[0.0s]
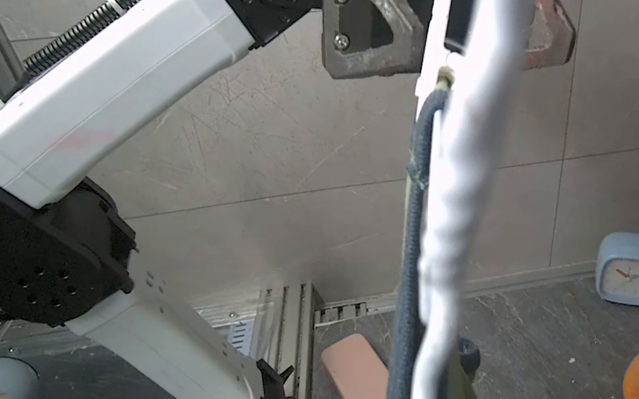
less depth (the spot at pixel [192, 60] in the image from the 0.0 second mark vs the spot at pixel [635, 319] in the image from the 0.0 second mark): The spot at pixel [192, 60] in the image from the 0.0 second mark.
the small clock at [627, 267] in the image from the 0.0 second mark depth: 0.643 m.
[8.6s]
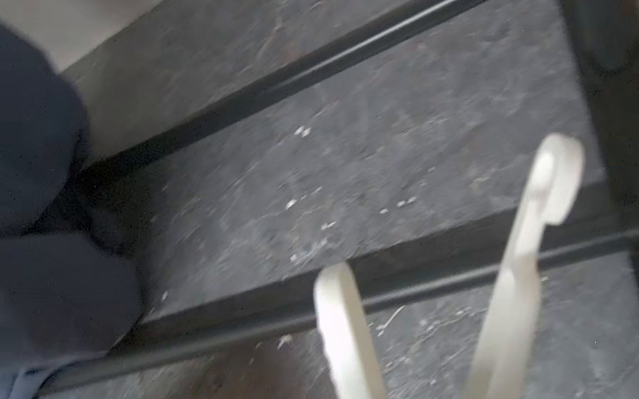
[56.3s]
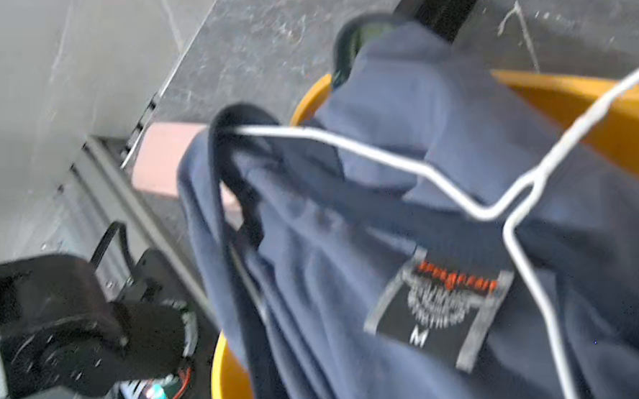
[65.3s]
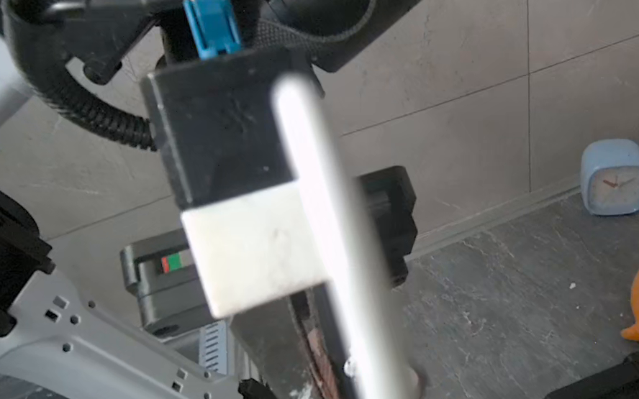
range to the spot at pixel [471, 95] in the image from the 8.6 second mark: 0.293 m.
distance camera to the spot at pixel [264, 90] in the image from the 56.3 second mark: 0.500 m.
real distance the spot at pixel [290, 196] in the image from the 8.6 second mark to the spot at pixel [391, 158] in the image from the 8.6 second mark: 0.086 m.
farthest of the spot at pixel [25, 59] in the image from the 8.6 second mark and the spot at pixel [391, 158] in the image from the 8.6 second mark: The spot at pixel [25, 59] in the image from the 8.6 second mark.
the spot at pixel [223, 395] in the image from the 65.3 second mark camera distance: 0.445 m.
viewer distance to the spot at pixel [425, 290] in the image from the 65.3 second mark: 0.666 m.
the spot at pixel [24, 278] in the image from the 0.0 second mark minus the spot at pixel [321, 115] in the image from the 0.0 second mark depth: -0.330 m.
